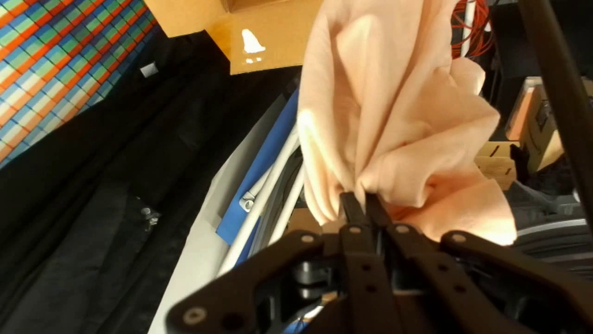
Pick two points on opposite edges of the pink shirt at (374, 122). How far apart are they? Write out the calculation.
Real size ≈ 9.7 cm
Edges: (297, 122), (498, 122)
Apparent size = 498 - 297 = 201 px
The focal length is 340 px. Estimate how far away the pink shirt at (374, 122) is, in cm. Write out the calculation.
Distance from the camera = focal length * real size / apparent size = 340 * 9.7 / 201 = 16.4 cm
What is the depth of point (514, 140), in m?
1.323
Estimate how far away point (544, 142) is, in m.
1.071
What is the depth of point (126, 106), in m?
0.779
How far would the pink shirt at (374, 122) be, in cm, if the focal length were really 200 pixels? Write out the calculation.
Distance from the camera = focal length * real size / apparent size = 200 * 9.7 / 201 = 9.7 cm
